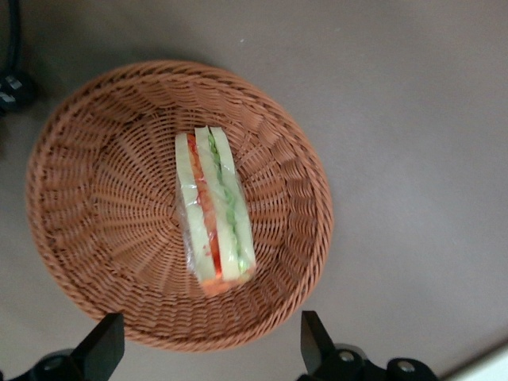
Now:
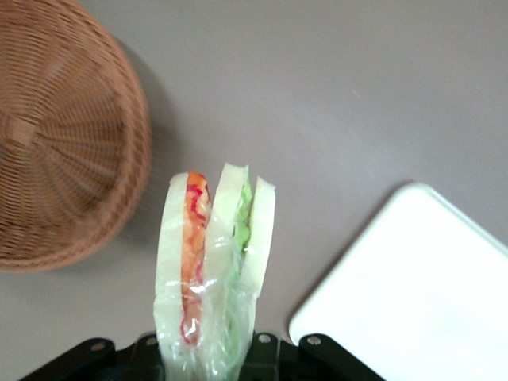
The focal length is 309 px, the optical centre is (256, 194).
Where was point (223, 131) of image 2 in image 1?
[385, 250]
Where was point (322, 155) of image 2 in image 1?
[474, 292]
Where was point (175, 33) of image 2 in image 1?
[368, 149]
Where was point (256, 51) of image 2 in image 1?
[445, 184]
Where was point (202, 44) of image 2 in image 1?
[393, 166]
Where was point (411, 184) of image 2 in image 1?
out of view
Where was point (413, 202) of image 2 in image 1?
out of view
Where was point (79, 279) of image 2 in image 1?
[203, 352]
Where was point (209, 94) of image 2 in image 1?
[384, 214]
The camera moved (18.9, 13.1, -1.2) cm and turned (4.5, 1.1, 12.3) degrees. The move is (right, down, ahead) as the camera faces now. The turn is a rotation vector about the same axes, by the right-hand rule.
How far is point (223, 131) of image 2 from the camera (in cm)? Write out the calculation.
Same point in image 1: (385, 250)
Lens distortion: small
Without the rotation = (385, 250) rotated by (-4.5, -1.1, -12.3) degrees = (391, 246)
Disparity in x = 391 - 223 = 168 px
Pixels from centre = 391 - 256 = 135 px
Depth = (focal length * move right - pixels from centre * move ahead) / disparity = (309 * 18.9 - 135 * (-1.2)) / 168 = (5840.1 - (-162)) / 168 = 6002.1 / 168 = 35.7 cm
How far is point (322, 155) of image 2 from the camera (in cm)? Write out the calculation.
Same point in image 1: (474, 292)
Lens distortion: small
Without the rotation = (474, 292) rotated by (-4.5, -1.1, -12.3) degrees = (488, 269)
Disparity in x = 488 - 322 = 166 px
Pixels from centre = 488 - 256 = 232 px
Depth = (focal length * move right - pixels from centre * move ahead) / disparity = (309 * 18.9 - 232 * (-1.2)) / 166 = (5840.1 - (-278.4)) / 166 = 6118.5 / 166 = 36.9 cm
